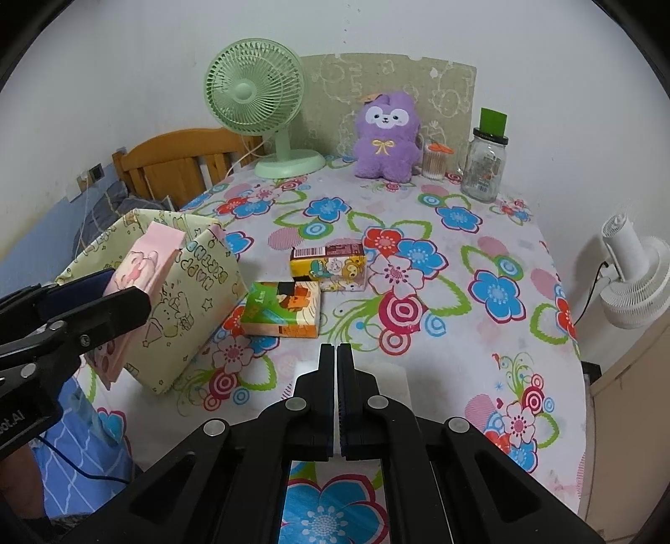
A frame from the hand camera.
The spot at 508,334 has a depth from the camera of 22.5 centimetres.
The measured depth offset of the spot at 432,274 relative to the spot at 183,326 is 9.3 centimetres.
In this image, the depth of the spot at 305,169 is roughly 53.1 centimetres.
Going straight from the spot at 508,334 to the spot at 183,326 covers 32.0 centimetres.
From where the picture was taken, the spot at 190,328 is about 20.7 centimetres away.
